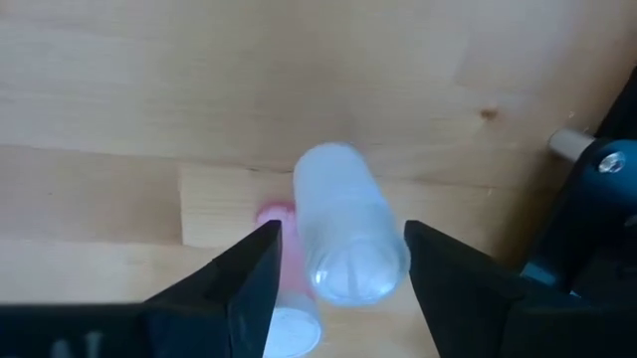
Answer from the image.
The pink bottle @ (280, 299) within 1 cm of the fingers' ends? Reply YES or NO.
NO
